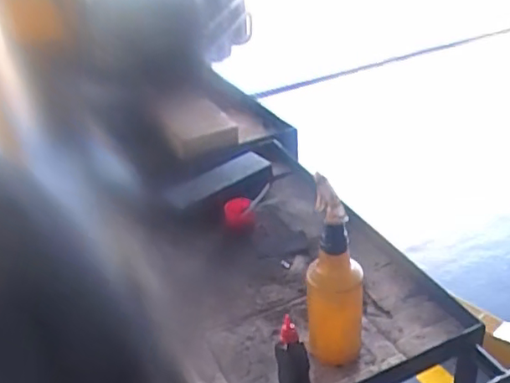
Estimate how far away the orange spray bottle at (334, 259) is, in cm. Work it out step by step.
Endpoints: (325, 177), (324, 364)
Actual size: about 27.3 cm
Size in the image = sqrt((325 - 324)^2 + (364 - 177)^2) = 187 px
Focal length: about 580 px
Depth = focal length * actual size / size in the image = 580 * 27.3 / 187 = 84.7 cm
